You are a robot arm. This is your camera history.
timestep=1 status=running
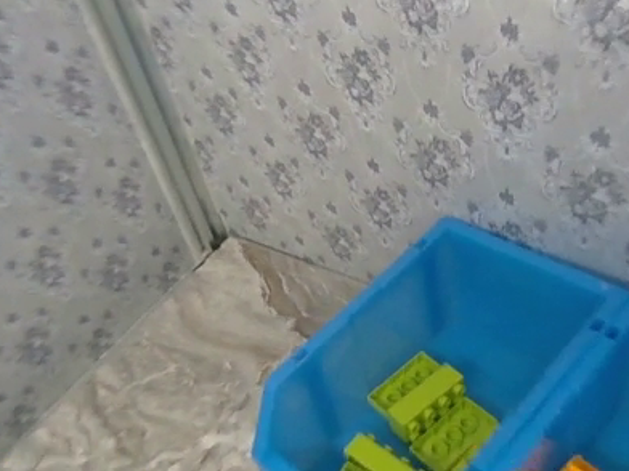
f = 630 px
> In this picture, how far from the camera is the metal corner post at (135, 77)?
~62.3 centimeters
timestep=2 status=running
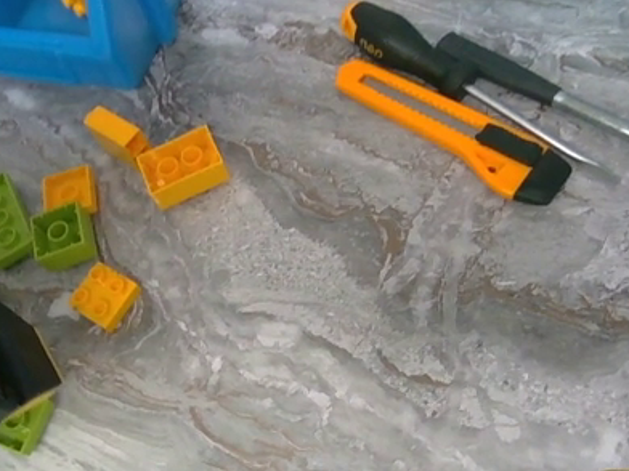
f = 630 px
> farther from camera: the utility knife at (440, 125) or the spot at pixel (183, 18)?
the spot at pixel (183, 18)
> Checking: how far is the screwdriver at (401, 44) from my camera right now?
~39.3 centimeters
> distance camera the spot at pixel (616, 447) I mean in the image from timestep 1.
~46.0 centimeters
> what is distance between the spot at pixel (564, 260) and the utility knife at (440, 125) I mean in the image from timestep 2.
~10.3 centimeters
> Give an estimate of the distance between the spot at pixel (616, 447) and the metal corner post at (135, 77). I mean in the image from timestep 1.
~53.2 centimeters
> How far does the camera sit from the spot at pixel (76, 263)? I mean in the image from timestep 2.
~37.2 centimeters
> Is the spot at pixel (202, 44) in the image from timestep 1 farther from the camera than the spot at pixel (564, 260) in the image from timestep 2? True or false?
true
